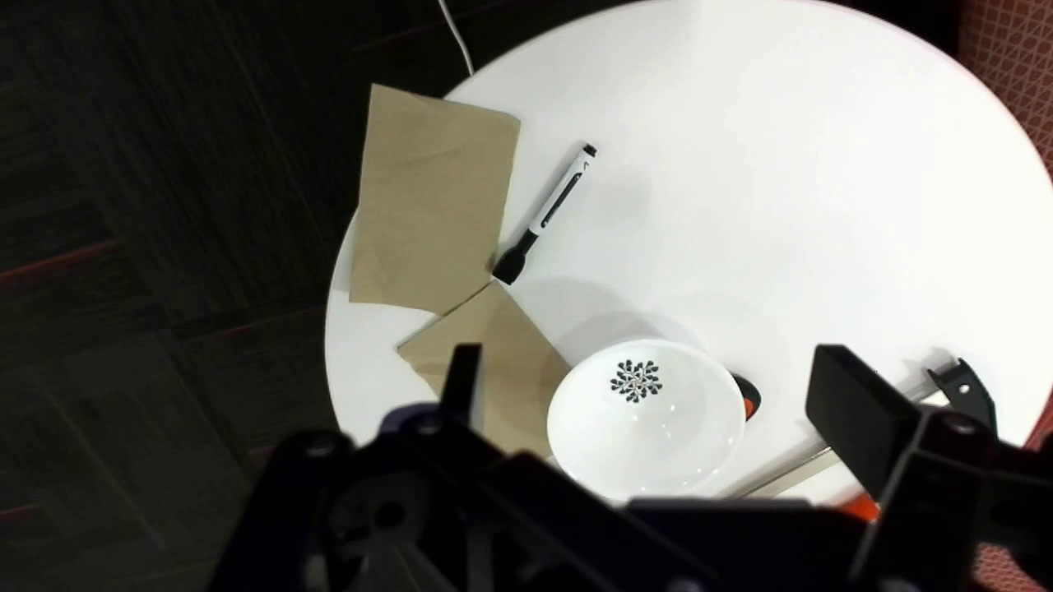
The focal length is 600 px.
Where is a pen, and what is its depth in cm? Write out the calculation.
Position in the image: (513, 260)
Edges: (500, 279), (590, 145)
Apparent span = sqrt((590 - 500)^2 + (279 - 145)^2) = 161 px
Actual span ≈ 11.7 cm
Distance from the camera = focal length * actual span / apparent span = 600 * 11.7 / 161 = 43.6 cm
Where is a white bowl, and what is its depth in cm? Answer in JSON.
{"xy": [645, 420], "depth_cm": 50.1}
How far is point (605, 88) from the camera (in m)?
0.410
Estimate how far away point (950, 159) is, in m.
0.441
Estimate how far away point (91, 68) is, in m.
1.032
